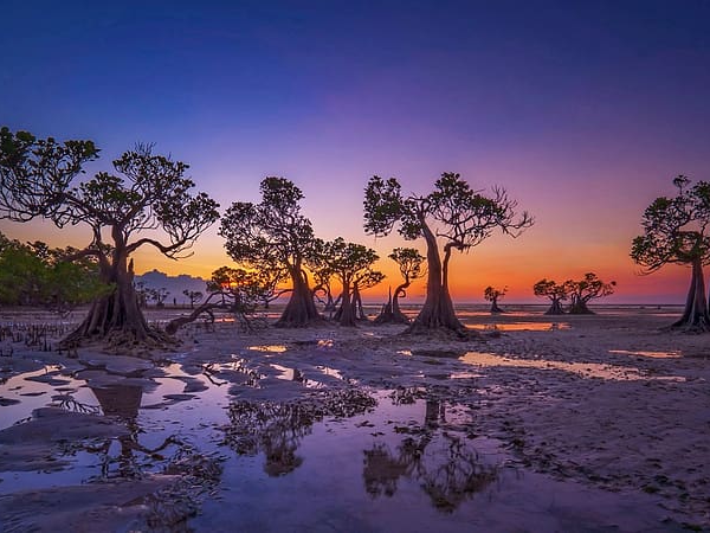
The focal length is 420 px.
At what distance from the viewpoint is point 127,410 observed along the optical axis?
8.97 metres

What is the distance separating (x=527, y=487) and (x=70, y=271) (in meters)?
20.3

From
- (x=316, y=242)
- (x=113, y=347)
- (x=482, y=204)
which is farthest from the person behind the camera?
(x=316, y=242)

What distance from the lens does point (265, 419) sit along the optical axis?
835 cm

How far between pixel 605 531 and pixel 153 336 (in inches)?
830

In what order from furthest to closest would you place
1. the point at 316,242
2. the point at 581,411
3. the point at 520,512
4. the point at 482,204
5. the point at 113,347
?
the point at 316,242 > the point at 482,204 > the point at 113,347 > the point at 581,411 > the point at 520,512

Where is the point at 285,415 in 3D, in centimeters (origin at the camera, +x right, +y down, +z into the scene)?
(-140, 303, 872)

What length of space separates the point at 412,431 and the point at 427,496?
105 inches

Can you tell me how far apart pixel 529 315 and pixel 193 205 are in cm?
6511

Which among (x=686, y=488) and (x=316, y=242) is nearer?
(x=686, y=488)

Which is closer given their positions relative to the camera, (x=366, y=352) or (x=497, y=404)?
(x=497, y=404)

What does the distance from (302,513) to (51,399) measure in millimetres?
8332

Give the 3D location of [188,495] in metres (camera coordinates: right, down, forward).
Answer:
(-1.85, 2.57, 4.85)

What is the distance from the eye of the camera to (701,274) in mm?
31532

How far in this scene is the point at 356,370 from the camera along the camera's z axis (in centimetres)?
1470

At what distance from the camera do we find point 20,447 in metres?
6.56

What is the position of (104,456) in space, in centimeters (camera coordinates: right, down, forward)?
(-353, 269, 618)

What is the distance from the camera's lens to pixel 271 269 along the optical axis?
41.2 meters

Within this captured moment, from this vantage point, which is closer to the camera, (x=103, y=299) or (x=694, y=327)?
(x=103, y=299)

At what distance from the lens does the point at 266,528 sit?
4.12m

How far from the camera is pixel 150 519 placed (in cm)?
426

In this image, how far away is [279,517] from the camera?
435 cm

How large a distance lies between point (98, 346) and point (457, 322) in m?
20.9
